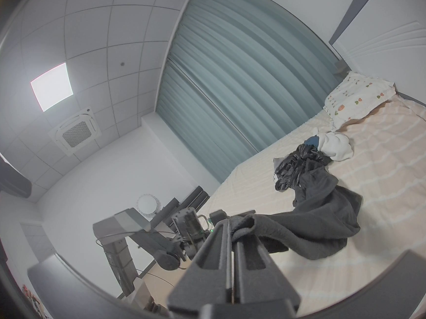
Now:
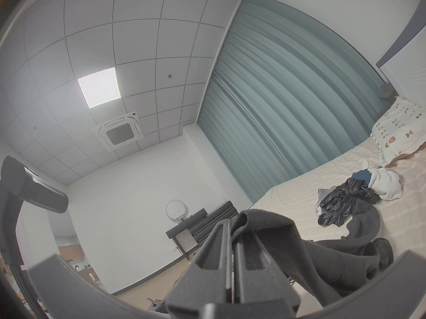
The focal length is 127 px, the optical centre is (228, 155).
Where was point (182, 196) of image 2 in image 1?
[151, 189]
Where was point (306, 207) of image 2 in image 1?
[266, 177]
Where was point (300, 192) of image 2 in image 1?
[260, 165]
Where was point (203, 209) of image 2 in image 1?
[174, 199]
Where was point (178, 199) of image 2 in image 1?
[148, 193]
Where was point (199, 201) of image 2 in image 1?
[169, 191]
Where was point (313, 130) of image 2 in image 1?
[269, 107]
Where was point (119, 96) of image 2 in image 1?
[71, 93]
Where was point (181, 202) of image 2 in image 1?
[151, 195]
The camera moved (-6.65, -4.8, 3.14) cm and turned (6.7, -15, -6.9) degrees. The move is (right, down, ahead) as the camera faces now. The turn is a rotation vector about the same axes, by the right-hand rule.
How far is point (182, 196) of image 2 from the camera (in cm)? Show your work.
Match in image 1: (151, 189)
Lens distortion: too large to triangulate
Depth ≈ 302.6 cm
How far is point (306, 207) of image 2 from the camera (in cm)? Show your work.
Match in image 1: (266, 177)
Lens distortion: too large to triangulate
Depth ≈ 76.4 cm
